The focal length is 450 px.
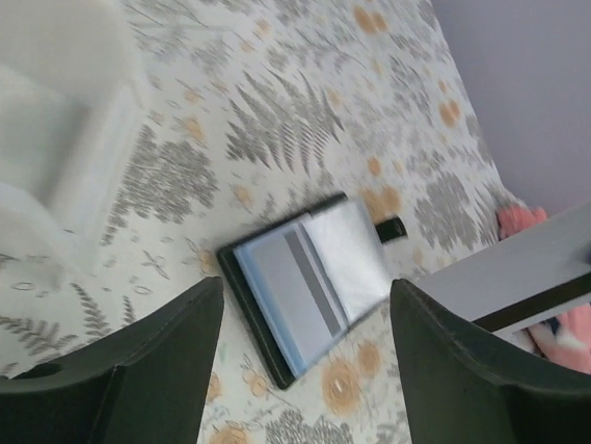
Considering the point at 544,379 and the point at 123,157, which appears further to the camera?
the point at 123,157

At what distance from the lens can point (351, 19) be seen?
0.525 meters

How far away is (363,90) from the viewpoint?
493 millimetres

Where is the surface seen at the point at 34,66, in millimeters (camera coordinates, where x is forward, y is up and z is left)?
(252, 86, 144)

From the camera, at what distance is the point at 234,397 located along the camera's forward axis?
276mm

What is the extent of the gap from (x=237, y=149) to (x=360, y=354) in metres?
0.191

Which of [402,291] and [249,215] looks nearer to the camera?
[402,291]

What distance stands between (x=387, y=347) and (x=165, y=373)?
324 mm

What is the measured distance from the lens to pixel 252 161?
349 millimetres

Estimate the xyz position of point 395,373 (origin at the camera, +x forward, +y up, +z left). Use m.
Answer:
(0.382, -0.132, -0.087)

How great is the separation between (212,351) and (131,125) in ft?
0.506

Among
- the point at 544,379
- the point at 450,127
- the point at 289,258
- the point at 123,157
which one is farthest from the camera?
the point at 450,127

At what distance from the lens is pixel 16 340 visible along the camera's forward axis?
21.2 centimetres

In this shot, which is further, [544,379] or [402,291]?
[402,291]

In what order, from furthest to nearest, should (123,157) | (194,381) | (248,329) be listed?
1. (248,329)
2. (123,157)
3. (194,381)

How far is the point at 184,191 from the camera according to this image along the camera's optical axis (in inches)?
11.77

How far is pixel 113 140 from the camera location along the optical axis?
0.229 m

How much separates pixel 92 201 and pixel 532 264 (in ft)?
0.642

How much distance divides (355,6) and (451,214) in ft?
0.919

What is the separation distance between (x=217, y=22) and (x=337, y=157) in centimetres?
15.6

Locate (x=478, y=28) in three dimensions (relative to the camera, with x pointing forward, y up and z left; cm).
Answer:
(73.2, 32.2, -30.5)

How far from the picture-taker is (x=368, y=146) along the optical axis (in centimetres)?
46.6

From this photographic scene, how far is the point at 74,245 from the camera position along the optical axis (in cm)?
20.0
